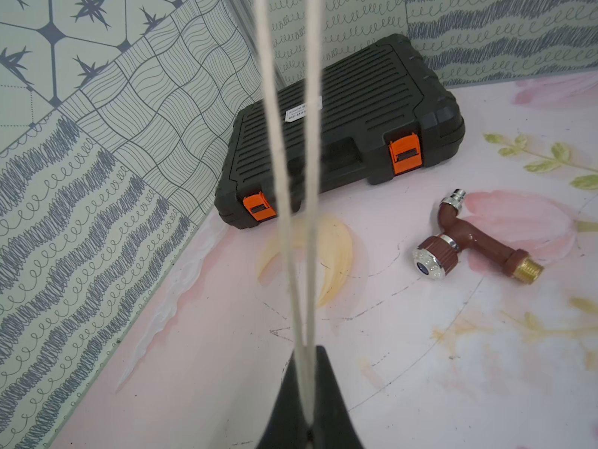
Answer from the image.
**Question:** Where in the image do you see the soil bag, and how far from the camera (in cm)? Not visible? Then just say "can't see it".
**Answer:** can't see it

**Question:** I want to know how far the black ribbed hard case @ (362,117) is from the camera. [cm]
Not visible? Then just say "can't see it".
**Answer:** Roughly 35.4 cm

